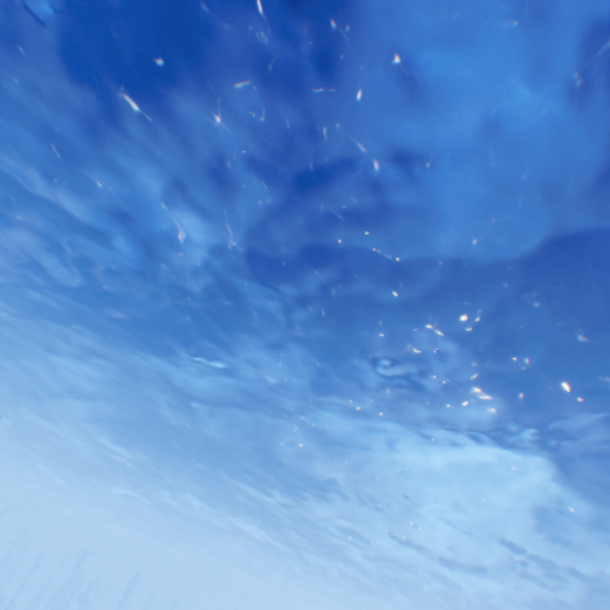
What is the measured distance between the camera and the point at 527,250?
7.92 meters

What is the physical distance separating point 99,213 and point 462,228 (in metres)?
8.24

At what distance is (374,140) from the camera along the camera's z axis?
23.9 ft

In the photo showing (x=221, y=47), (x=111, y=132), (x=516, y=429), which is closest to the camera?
(x=221, y=47)

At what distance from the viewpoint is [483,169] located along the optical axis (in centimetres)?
712

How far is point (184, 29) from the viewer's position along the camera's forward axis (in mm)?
6907

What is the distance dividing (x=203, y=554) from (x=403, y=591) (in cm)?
2771

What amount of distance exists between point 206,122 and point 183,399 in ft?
40.1

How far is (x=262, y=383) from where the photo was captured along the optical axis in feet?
47.1

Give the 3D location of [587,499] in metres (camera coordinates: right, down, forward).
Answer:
(8.61, 5.99, 13.48)

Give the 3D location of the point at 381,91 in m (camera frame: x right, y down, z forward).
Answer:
(1.11, -3.12, 6.73)

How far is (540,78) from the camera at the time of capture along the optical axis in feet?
19.9

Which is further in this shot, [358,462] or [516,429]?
[358,462]

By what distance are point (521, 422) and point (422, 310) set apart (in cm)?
472

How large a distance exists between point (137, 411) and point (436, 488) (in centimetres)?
1352

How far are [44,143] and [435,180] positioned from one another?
26.7ft

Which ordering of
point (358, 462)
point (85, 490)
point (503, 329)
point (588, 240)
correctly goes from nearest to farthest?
1. point (588, 240)
2. point (503, 329)
3. point (358, 462)
4. point (85, 490)

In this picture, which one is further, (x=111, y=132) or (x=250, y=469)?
(x=250, y=469)

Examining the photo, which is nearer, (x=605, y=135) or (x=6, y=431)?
(x=605, y=135)

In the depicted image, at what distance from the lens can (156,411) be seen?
63.4 ft

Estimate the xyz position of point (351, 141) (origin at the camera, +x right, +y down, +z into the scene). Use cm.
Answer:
(75, -265, 743)

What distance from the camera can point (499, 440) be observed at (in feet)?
41.2

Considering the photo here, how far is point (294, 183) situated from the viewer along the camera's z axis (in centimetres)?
832
